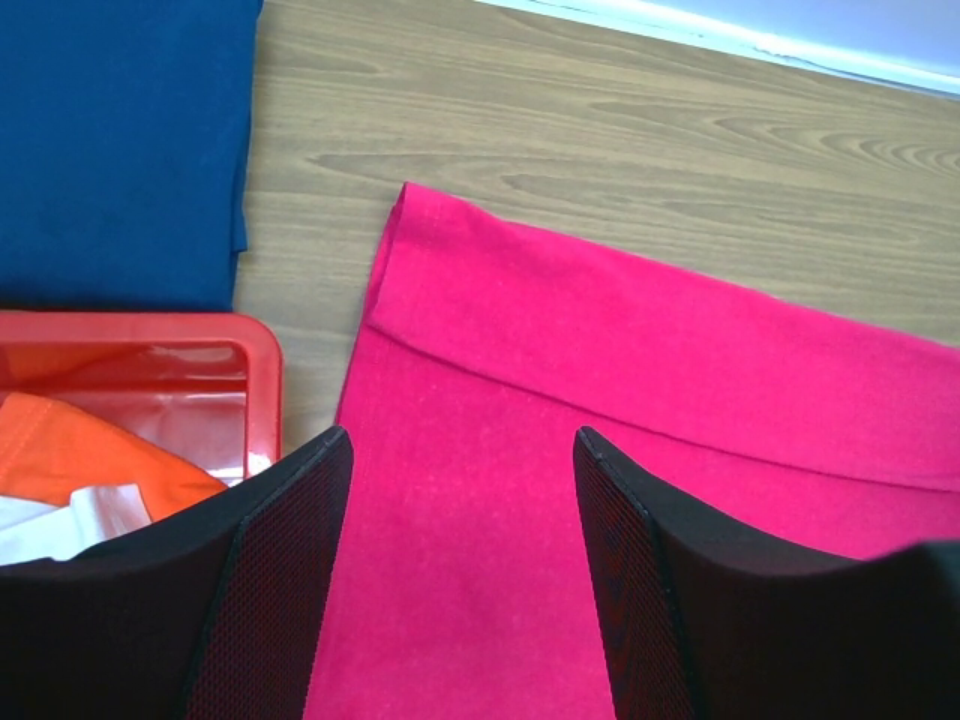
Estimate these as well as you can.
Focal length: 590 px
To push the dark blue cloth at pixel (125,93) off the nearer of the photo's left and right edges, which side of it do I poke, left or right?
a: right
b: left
a: right
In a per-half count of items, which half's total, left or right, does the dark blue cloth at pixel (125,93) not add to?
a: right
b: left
a: right
